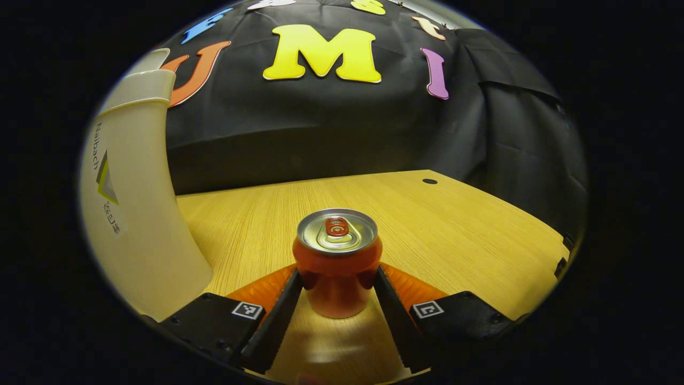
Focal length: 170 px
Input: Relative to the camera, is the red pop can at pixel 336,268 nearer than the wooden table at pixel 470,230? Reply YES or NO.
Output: YES
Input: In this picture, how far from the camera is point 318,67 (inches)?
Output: 12.8 in
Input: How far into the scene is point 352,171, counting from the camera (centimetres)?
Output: 52.5 cm
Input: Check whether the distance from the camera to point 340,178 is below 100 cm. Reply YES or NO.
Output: YES
